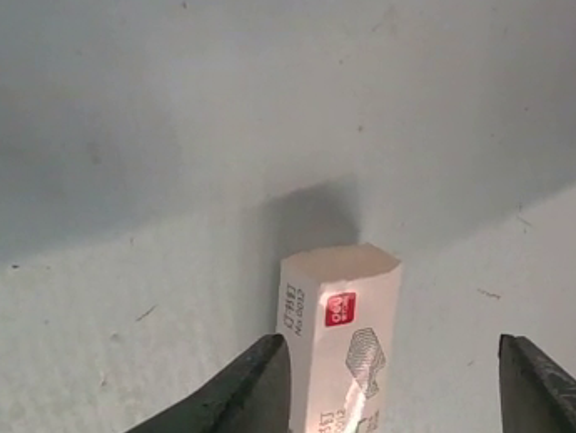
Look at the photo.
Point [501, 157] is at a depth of 23 cm.
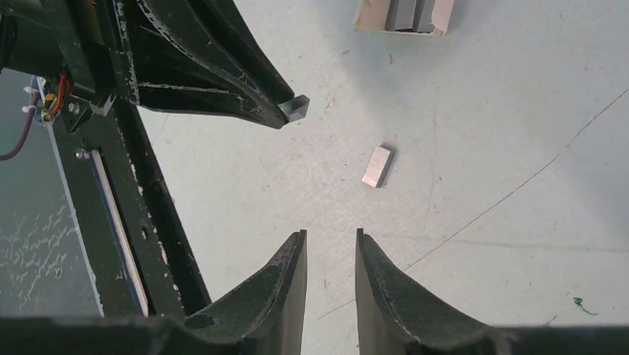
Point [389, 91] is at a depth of 28 cm.
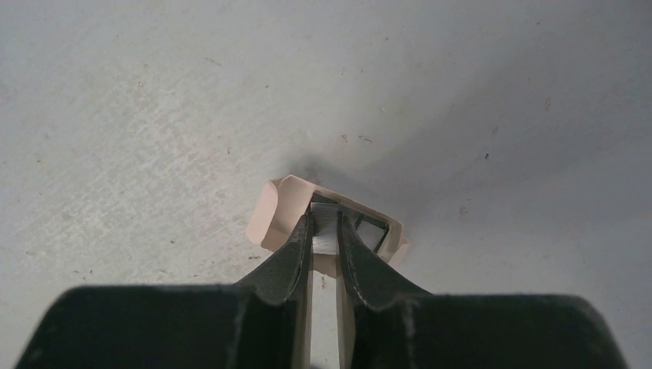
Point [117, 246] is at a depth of 17 cm.
